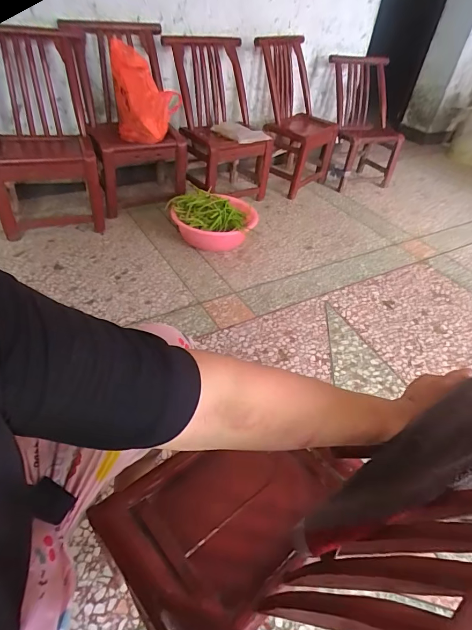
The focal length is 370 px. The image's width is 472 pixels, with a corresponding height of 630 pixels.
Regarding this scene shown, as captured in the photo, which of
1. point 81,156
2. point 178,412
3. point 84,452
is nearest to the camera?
point 178,412

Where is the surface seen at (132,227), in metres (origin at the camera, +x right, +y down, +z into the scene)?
(-0.462, -0.388, 1.643)

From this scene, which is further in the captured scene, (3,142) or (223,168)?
(223,168)

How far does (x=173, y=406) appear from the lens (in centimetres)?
29.1

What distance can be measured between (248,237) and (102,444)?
4.590 feet

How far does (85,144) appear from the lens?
4.628ft

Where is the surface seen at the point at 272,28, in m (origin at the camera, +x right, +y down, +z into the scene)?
(0.222, -1.730, 2.232)

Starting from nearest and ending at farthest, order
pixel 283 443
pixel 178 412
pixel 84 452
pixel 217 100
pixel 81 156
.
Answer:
1. pixel 178 412
2. pixel 283 443
3. pixel 84 452
4. pixel 81 156
5. pixel 217 100

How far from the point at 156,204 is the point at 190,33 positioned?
0.72 meters

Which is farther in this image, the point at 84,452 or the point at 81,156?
the point at 81,156

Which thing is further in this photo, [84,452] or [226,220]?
[226,220]

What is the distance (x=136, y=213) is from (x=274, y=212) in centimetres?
69.3

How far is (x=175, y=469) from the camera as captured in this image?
1.852 feet

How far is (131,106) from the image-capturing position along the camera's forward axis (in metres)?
1.42

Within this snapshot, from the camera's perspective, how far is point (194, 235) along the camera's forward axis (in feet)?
4.88

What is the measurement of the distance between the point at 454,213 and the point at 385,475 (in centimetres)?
232.0

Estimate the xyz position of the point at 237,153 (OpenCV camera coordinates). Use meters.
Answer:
(0.006, -0.780, 1.780)

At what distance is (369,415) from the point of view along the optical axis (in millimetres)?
385

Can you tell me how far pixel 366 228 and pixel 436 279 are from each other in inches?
18.79

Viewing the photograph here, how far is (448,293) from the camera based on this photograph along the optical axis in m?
1.55

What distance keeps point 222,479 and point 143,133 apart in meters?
1.38

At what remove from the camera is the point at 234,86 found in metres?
1.83

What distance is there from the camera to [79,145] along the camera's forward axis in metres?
1.44
